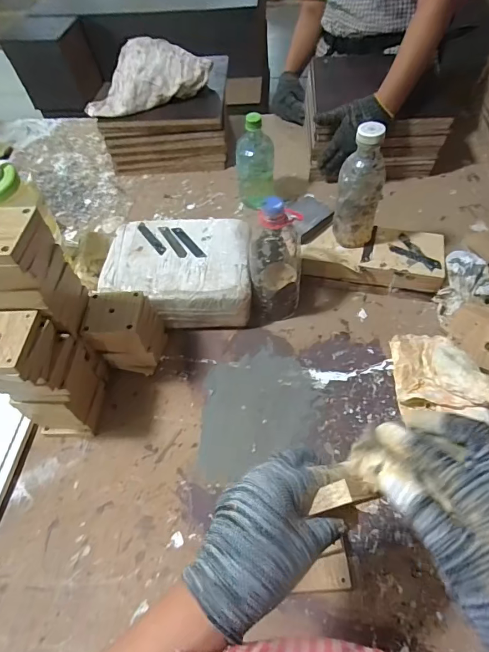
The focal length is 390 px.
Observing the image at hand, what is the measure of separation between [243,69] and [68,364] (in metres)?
2.479

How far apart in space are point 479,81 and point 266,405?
3.463 feet

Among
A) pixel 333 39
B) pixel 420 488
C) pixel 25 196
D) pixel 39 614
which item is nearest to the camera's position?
pixel 420 488

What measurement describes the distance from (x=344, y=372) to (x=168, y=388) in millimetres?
302

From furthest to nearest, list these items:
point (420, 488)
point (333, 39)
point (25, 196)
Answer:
point (333, 39), point (25, 196), point (420, 488)

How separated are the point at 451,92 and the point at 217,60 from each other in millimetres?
680

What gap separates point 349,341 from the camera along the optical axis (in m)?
0.711

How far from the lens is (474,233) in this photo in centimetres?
82.0

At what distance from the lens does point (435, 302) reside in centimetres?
73.5

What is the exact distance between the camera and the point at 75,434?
630 mm

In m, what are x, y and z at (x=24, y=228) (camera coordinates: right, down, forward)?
(-0.245, -0.108, 0.437)

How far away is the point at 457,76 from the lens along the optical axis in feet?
3.640

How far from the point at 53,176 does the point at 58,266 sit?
62.7 centimetres

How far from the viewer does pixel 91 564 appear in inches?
20.12

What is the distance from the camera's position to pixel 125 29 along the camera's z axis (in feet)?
6.843

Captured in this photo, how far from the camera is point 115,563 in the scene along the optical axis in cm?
51.0

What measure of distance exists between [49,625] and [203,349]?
1.409 ft

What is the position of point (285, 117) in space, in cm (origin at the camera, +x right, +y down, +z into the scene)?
(11.1, -56.6, 107.1)

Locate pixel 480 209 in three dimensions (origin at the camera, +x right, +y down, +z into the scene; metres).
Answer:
(0.523, -0.257, 0.871)

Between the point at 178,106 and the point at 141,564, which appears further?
the point at 178,106

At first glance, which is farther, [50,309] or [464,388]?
[464,388]

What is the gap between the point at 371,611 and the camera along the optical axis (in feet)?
1.539

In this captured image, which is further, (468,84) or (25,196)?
(468,84)
